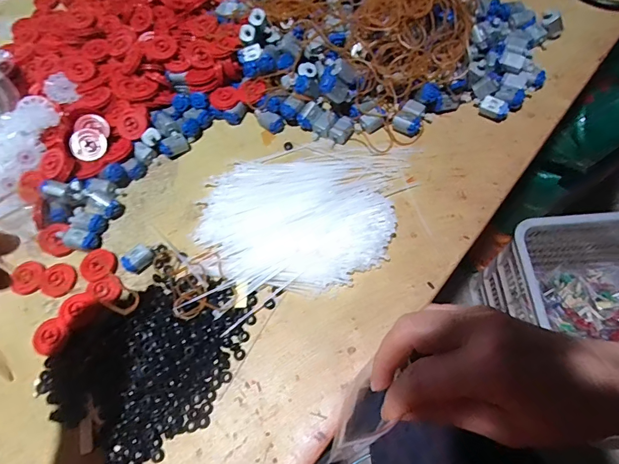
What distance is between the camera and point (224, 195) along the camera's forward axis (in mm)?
396

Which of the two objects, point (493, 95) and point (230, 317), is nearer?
point (230, 317)

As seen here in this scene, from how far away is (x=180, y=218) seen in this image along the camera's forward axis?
0.403m

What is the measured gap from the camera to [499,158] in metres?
0.401

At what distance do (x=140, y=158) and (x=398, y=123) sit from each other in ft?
0.894

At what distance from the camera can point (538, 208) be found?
2.578 ft

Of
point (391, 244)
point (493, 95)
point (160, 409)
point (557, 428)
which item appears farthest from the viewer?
point (493, 95)

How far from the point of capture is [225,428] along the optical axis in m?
0.316

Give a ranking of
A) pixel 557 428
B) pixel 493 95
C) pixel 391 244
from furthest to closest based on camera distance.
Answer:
pixel 493 95 → pixel 391 244 → pixel 557 428

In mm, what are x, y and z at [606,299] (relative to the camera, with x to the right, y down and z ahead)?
(696, 157, 939)

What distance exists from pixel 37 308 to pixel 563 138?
0.770 meters

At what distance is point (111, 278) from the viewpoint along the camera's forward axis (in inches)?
14.72

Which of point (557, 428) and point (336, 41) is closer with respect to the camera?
point (557, 428)

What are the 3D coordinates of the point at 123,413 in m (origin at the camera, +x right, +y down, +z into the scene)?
(-0.148, 0.144, 0.318)

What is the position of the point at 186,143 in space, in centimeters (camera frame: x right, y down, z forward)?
(-13.3, -9.5, 43.4)

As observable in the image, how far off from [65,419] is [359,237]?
0.937 feet

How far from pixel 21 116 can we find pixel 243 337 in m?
0.329

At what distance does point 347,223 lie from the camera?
1.188ft

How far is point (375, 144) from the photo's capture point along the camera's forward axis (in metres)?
0.424

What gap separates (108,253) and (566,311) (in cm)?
100.4

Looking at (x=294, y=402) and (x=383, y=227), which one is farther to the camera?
(x=383, y=227)

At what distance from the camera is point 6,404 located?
334 millimetres

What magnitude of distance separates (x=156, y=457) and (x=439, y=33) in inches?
18.13
